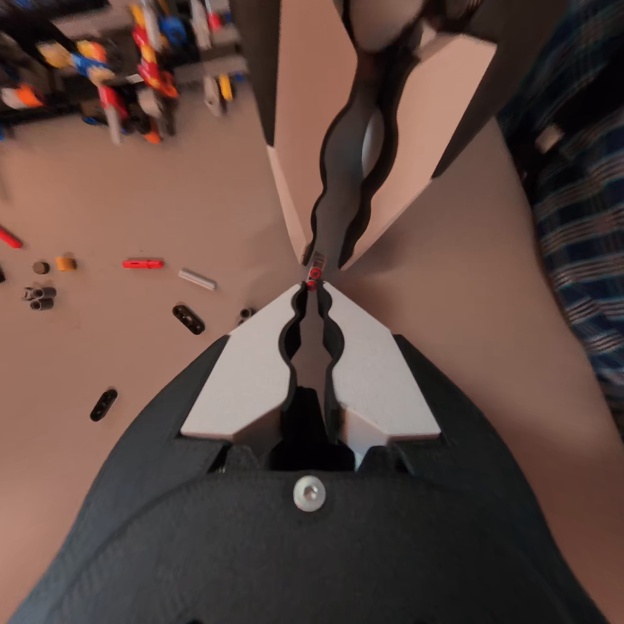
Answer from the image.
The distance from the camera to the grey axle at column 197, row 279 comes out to 16.3 centimetres.
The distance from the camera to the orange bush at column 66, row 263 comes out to 16.2 centimetres.
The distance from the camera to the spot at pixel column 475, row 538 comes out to 4.4 centimetres.
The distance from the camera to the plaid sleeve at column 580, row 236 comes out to 13.4 centimetres.
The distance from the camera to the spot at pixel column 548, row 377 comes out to 17.0 centimetres.
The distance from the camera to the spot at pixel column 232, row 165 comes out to 16.0 centimetres.
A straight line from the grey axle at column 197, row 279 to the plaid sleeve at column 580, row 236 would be 21.2 centimetres long.
